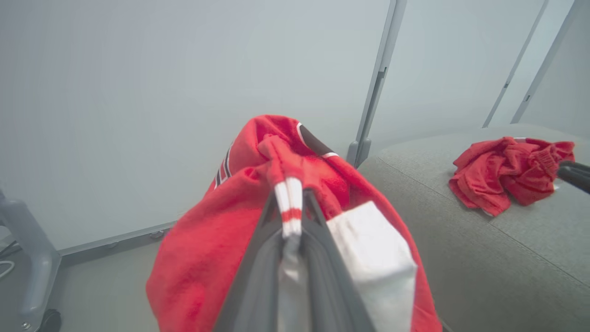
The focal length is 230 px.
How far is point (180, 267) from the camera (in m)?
0.095
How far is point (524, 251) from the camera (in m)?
0.326
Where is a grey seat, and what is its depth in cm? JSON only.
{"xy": [507, 262], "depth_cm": 33.5}
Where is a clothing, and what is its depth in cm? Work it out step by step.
Position in the image: (507, 165)
Opposite edges: (506, 137), (519, 203)
Size in pixels = √((519 − 506)² + (203 − 137)²) = 67 px
Actual size ≈ 11.7 cm
Depth = focal length × actual size / size in pixels = 230 × 11.7 / 67 = 40.2 cm
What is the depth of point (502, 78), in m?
1.230
